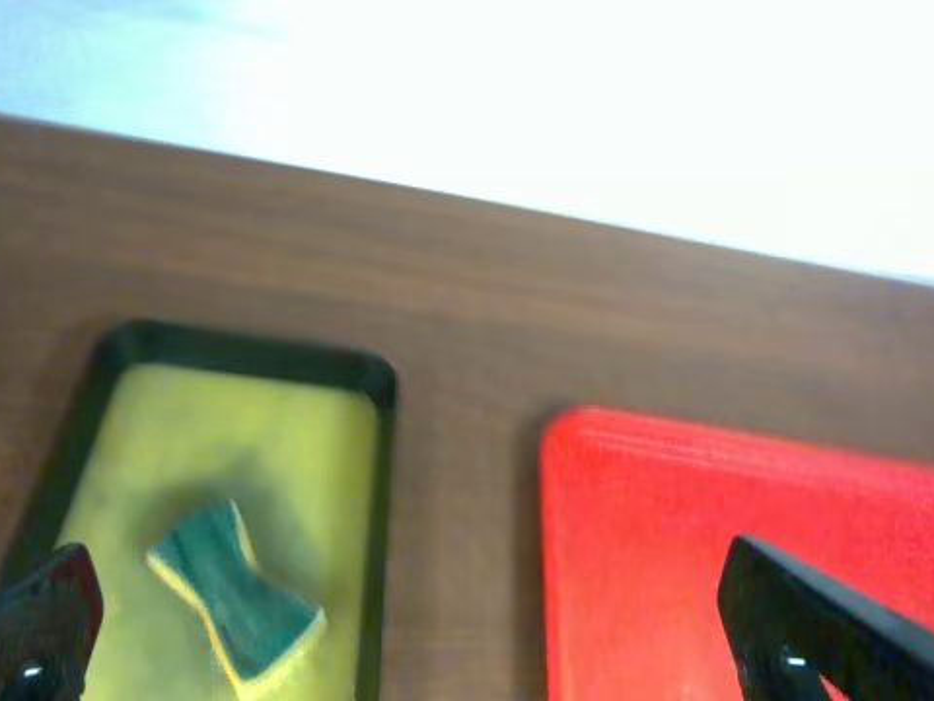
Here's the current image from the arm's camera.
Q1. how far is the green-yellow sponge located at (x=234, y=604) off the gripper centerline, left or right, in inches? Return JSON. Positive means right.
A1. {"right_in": -3.6}

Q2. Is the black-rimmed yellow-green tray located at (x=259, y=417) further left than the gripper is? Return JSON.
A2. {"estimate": true}

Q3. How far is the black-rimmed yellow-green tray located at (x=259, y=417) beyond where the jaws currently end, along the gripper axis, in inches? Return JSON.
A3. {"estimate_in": 11.3}

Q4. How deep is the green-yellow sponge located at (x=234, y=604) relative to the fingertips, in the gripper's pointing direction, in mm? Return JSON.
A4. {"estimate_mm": 161}

